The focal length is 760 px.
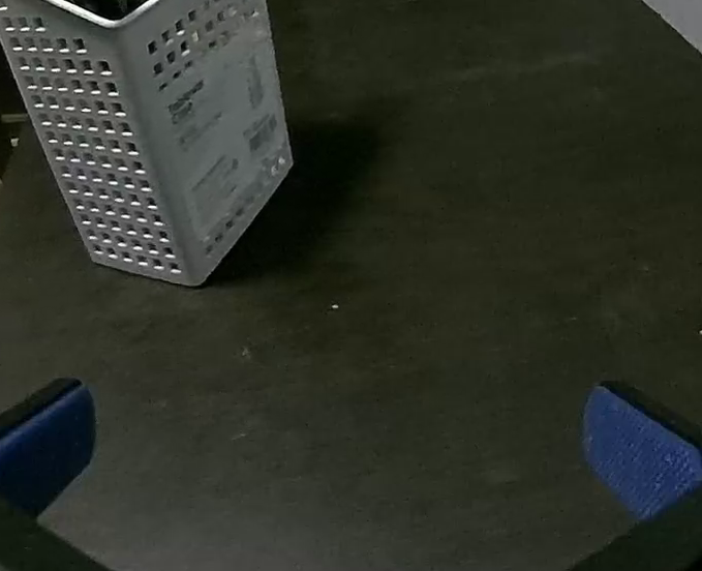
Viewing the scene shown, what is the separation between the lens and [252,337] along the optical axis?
1.110 ft

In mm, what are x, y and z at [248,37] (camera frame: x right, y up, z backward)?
(-49, 117, -349)

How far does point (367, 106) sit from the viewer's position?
1.537 feet

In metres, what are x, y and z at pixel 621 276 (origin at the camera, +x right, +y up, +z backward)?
(0.123, 0.002, -0.337)

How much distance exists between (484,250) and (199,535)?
18.4 cm

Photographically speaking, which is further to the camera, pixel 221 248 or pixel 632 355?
pixel 221 248

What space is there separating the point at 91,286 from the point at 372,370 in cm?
15.6

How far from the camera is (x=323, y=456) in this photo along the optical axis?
0.946 feet

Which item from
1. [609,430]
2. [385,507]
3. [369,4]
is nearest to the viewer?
[609,430]

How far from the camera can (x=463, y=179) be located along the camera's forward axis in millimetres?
402

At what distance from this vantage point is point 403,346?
12.75 inches

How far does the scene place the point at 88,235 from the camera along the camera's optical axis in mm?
372

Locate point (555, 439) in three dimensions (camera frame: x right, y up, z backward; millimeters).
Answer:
(77, -59, -280)

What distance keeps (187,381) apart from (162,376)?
0.51 inches

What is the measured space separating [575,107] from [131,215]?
0.268 metres

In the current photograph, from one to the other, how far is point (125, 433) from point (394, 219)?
0.553 feet

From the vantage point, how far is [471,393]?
0.987 feet

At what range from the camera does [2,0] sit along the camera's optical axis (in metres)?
0.278

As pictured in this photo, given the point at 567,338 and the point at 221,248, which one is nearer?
the point at 567,338

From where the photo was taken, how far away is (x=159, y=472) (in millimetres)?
290

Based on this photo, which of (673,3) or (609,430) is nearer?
(609,430)

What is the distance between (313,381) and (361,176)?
14.1 cm

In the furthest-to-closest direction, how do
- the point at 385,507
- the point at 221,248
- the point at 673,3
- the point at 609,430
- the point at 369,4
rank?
the point at 369,4
the point at 673,3
the point at 221,248
the point at 385,507
the point at 609,430
